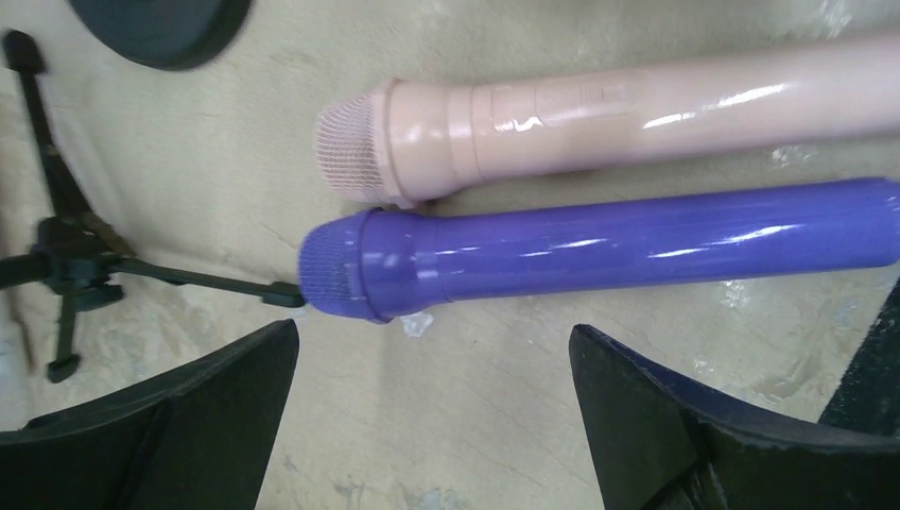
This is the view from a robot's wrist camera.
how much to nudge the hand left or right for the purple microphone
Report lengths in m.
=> left 0.017m
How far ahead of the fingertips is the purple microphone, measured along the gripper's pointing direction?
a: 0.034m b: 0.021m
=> a
